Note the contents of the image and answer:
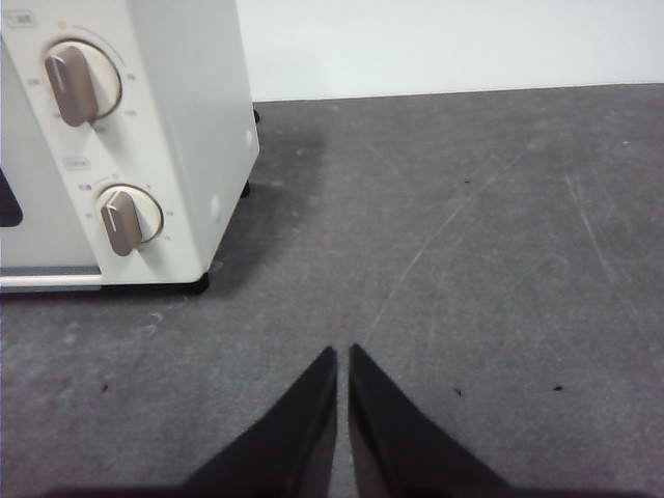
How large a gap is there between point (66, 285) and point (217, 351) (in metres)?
0.111

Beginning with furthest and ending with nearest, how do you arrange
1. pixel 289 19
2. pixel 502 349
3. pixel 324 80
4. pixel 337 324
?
pixel 324 80
pixel 289 19
pixel 337 324
pixel 502 349

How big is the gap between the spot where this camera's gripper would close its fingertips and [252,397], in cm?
14.9

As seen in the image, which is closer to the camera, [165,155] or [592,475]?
[592,475]

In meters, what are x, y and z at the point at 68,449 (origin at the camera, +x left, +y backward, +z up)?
(0.134, -0.232, -0.100)

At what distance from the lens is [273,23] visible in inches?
25.24

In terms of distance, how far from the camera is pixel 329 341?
11.23 inches

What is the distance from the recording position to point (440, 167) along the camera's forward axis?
48.3 cm

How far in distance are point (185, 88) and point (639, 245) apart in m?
0.336

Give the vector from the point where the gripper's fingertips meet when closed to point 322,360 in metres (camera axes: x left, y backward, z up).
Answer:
(0.005, 0.013, 0.003)

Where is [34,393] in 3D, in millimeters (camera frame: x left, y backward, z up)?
(170, -261, -81)

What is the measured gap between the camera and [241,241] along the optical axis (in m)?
0.383

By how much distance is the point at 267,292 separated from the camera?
0.328 metres

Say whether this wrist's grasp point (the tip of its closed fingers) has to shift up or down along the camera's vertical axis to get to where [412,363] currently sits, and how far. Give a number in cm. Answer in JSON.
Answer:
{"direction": "down", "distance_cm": 3.7}

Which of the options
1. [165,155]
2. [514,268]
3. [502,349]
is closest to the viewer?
[165,155]

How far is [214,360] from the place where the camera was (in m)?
0.277

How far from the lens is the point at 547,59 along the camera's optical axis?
650 mm

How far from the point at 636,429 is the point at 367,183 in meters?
0.302

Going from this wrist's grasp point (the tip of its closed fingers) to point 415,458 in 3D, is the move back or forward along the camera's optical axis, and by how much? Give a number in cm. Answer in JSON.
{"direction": "back", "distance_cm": 5.2}

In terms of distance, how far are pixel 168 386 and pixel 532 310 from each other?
0.225m

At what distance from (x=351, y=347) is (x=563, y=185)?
28.1 centimetres

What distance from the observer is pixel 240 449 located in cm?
7.4

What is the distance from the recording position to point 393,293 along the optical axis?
32.1 cm

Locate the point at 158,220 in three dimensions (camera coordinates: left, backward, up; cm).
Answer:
(10.4, -26.8, 1.6)

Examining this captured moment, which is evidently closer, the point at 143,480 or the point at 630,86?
the point at 143,480

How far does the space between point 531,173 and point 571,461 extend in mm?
308
